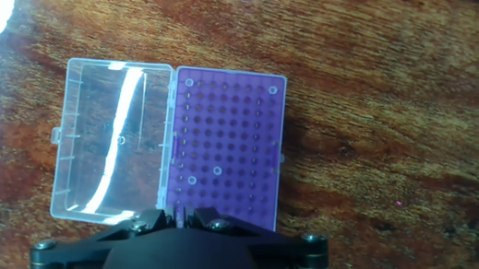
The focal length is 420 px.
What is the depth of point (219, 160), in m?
0.305
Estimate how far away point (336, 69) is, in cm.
35.6
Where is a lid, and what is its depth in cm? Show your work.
Pixel: (111, 136)
Endpoints: (105, 223), (116, 61)
Size in pixels = sqrt((116 - 105)^2 + (223 - 61)^2) = 162 px
Actual size: about 13.3 cm
Distance from the camera = focal length * actual size / size in pixels = 420 * 13.3 / 162 = 34.5 cm
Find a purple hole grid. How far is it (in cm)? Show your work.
Pixel: (230, 104)
Endpoints: (173, 143), (280, 152)
Size in pixels = sqrt((280 - 173)^2 + (152 - 143)^2) = 107 px
Actual size: about 7.9 cm
Distance from the camera = focal length * actual size / size in pixels = 420 * 7.9 / 107 = 31.0 cm
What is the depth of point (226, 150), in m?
0.306
